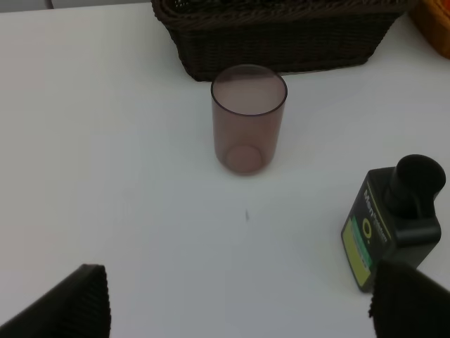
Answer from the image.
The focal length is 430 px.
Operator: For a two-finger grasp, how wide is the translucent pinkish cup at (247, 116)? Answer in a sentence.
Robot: For the translucent pinkish cup at (247, 116), the width is 6.1 cm.
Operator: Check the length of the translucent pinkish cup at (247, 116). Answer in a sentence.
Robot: At full length, the translucent pinkish cup at (247, 116) measures close to 10.6 cm.
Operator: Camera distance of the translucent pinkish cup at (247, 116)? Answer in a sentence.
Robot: The photo places the translucent pinkish cup at (247, 116) at a depth of 34.9 cm.
